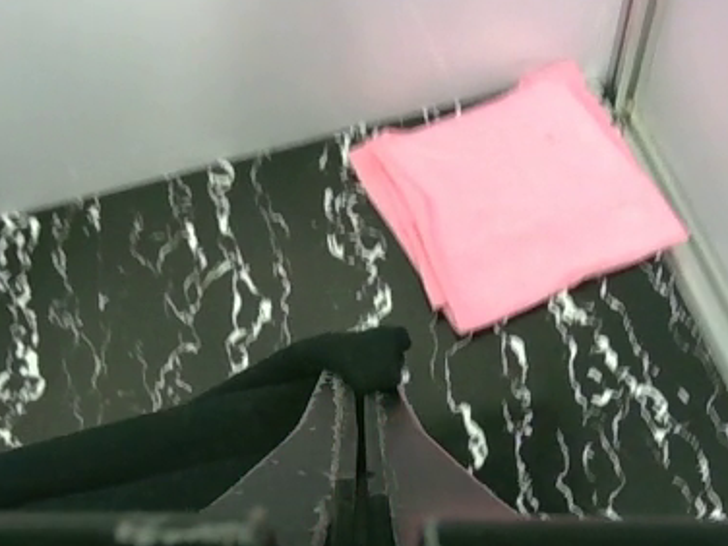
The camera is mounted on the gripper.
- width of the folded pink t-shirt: 0.23m
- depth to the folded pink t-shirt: 0.70m
